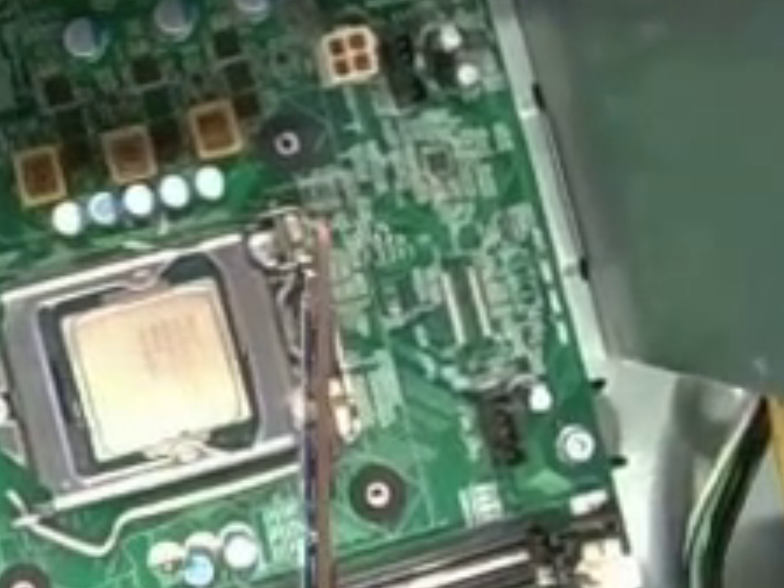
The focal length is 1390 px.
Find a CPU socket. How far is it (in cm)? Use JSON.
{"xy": [152, 362], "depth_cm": 27.9}
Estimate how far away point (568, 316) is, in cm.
29.4
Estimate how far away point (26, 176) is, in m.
0.280
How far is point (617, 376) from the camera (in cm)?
30.5
